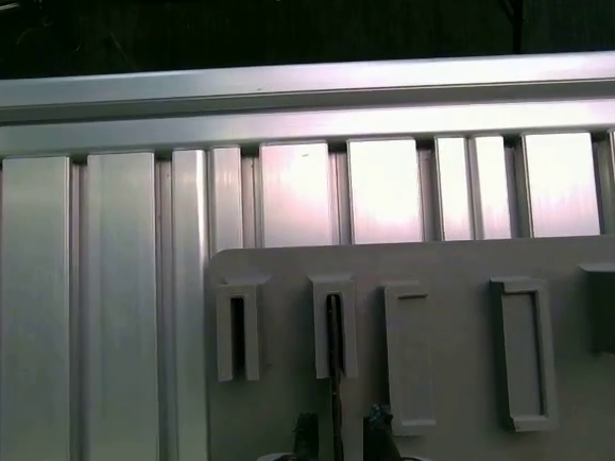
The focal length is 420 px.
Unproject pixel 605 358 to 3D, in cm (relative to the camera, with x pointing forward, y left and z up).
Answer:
(17.9, -12.7, -5.5)

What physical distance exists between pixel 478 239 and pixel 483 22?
1.018 meters

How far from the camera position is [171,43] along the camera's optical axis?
984 millimetres

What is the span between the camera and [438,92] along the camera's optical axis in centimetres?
19.2

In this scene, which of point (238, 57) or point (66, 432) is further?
point (238, 57)

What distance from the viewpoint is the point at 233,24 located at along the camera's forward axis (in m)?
0.991

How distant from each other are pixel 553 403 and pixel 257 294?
0.124 m

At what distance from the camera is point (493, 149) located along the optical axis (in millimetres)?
191

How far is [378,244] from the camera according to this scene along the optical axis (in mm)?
179

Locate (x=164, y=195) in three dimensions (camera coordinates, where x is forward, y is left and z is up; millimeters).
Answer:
(186, 64, 15)

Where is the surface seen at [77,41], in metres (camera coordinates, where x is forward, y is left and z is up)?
(0.979, 0.544, 0.445)

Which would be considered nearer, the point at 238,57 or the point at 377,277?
the point at 377,277

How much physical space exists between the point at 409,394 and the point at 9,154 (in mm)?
201

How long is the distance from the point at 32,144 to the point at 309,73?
0.128m

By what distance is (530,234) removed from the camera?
187mm

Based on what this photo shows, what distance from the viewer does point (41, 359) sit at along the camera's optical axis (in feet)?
0.582

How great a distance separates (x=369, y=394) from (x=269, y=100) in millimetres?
135

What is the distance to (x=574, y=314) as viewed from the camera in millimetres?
180

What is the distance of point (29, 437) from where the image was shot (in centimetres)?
17.5

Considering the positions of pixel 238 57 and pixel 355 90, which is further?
pixel 238 57

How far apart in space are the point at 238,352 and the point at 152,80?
125 mm
